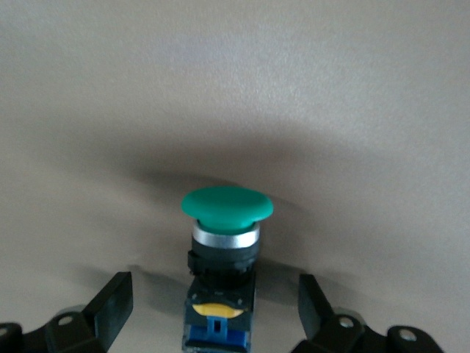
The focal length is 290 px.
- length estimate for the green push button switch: 4 cm.
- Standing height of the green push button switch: 3 cm.
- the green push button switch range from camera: 11 cm.
